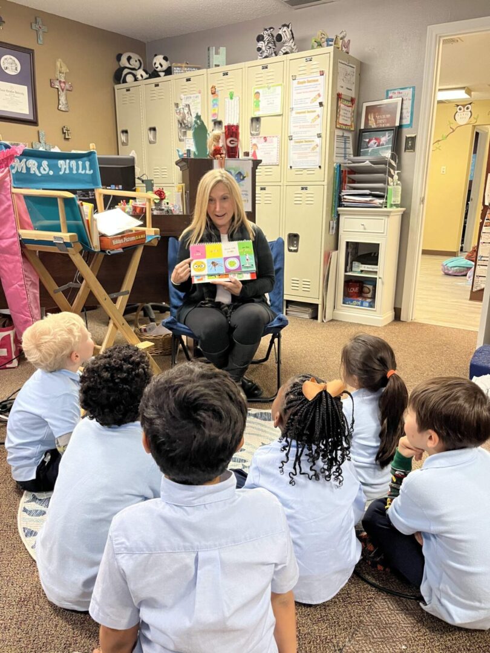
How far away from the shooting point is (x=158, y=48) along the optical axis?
5.41 m

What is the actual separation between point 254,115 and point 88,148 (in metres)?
2.00

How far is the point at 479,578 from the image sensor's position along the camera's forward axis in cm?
107

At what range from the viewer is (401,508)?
3.92 ft

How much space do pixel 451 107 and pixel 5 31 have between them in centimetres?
694

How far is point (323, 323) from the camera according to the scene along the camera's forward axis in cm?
415

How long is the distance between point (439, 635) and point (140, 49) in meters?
5.99

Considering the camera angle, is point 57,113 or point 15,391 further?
point 57,113

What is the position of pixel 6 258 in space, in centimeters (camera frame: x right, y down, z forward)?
(-126, -36, 257)

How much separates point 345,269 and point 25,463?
124 inches

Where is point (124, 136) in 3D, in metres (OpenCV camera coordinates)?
(-1.32, -2.08, 5.34)

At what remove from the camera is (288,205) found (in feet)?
13.7

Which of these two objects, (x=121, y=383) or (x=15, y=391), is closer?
(x=121, y=383)

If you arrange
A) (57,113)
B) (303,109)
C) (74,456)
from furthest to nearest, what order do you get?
(57,113) > (303,109) > (74,456)

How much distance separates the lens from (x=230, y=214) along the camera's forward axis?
2.48m

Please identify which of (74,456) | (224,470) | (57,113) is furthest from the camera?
(57,113)

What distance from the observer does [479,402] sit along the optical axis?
45.0 inches

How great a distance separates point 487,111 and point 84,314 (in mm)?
7490

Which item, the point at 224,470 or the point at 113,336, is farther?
the point at 113,336

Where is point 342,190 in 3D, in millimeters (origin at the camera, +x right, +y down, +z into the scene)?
(803, -1128, 4035)

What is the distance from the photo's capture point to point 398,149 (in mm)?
3984

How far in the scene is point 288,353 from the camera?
10.8 ft

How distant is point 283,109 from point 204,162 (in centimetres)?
138
